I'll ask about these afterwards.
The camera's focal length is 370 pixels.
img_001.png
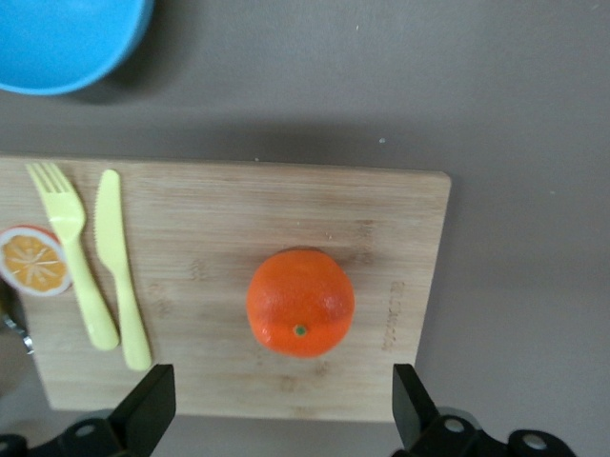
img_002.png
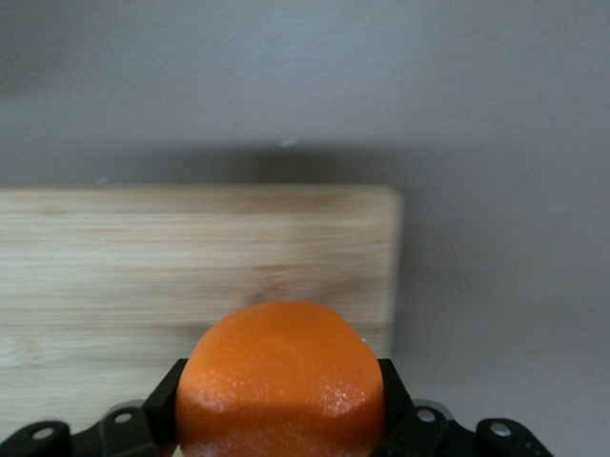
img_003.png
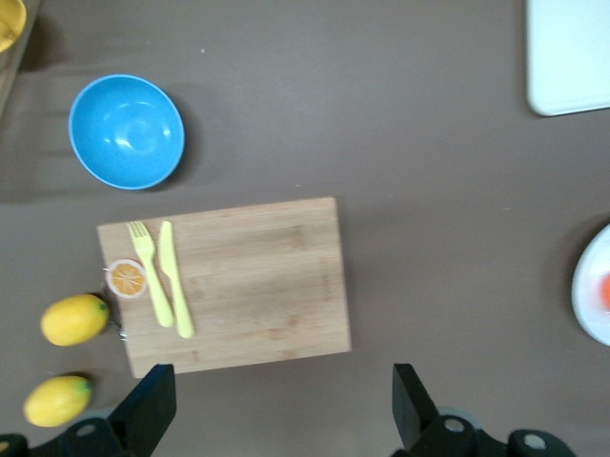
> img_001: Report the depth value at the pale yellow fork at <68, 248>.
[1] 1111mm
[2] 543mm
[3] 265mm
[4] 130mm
[3] 265mm
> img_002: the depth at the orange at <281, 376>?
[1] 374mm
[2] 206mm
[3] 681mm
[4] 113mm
[4] 113mm
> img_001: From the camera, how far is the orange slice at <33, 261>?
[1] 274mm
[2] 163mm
[1] 274mm
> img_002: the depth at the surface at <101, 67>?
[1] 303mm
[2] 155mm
[2] 155mm
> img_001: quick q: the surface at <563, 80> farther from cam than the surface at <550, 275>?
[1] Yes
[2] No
[2] No
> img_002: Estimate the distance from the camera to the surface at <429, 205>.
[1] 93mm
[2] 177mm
[2] 177mm
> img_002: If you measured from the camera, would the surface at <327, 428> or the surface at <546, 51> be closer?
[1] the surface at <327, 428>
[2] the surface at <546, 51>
[1] the surface at <327, 428>
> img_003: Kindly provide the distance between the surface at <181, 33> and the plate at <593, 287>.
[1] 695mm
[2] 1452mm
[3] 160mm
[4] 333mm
[1] 695mm
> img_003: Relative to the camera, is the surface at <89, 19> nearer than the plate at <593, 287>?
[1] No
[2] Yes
[2] Yes
